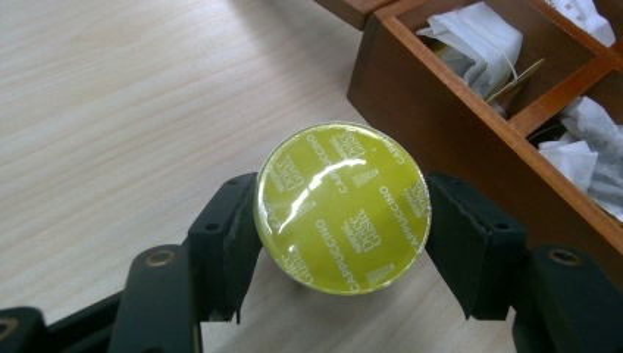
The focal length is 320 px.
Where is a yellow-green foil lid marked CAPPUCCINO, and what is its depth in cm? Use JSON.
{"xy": [343, 202], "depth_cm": 8.5}
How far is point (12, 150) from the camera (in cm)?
13.6
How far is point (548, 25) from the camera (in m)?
0.127
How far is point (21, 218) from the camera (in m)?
0.125
